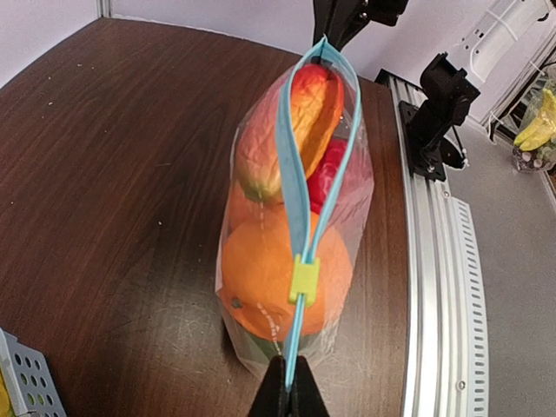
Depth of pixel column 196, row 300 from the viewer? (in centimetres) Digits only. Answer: 24.2
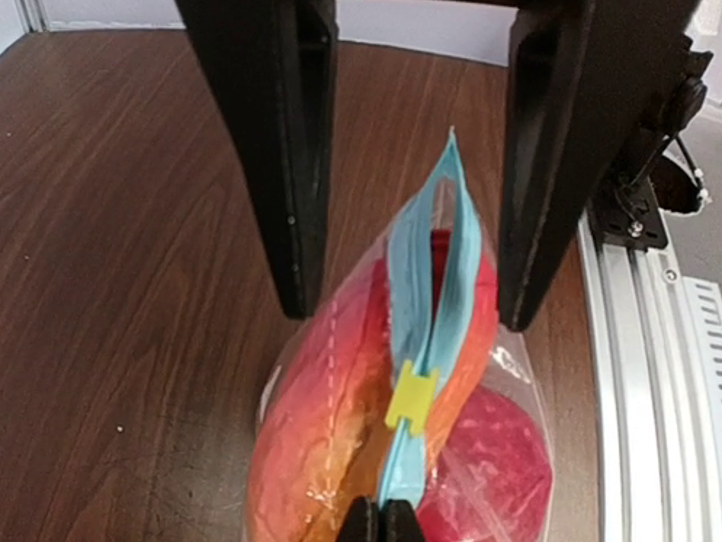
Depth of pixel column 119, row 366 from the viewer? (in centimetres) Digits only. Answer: 26.6
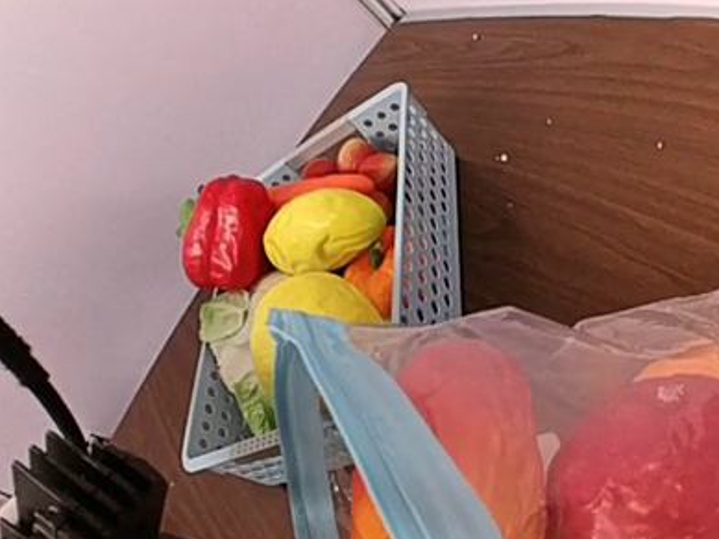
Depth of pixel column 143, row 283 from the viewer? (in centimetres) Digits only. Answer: 79.9
